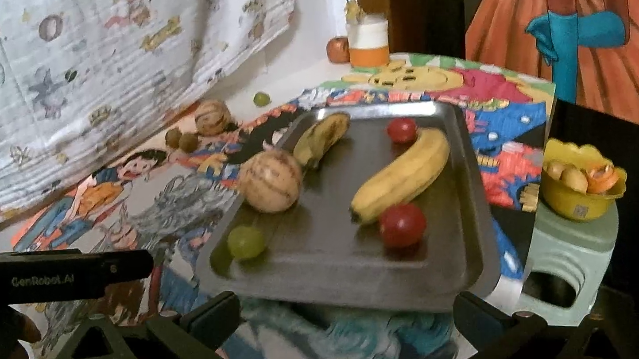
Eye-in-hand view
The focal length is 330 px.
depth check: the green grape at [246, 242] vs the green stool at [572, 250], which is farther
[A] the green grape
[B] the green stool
B
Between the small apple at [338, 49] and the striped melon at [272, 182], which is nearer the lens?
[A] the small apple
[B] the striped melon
B
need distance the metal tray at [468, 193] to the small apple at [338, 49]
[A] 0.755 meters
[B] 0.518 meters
B
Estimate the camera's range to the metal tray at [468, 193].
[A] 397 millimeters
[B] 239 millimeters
B
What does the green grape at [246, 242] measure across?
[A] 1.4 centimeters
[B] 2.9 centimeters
B
